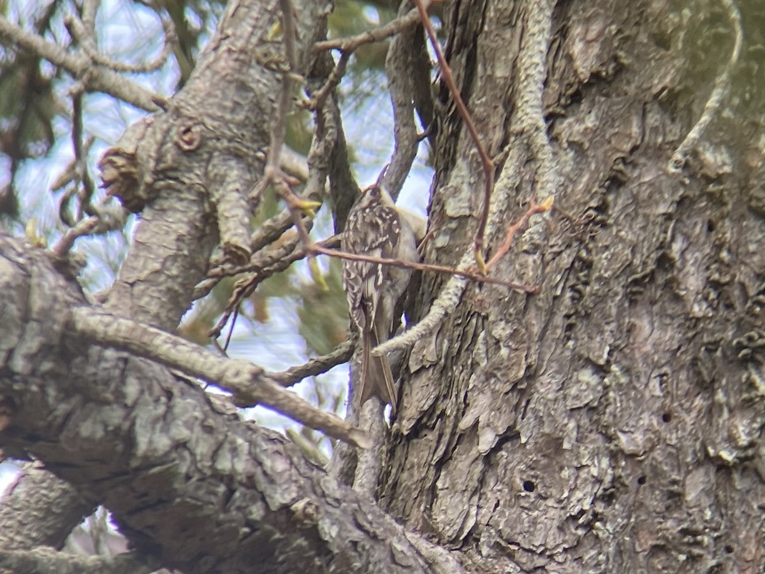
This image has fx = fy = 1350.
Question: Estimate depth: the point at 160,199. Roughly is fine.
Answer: approx. 86 centimeters

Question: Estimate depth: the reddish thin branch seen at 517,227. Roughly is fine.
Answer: approx. 86 centimeters

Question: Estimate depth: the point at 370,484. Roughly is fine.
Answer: approx. 99 centimeters

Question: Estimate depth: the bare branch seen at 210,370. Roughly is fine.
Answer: approx. 68 centimeters

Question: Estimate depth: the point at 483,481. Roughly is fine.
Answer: approx. 95 centimeters

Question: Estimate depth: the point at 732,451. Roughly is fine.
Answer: approx. 91 centimeters

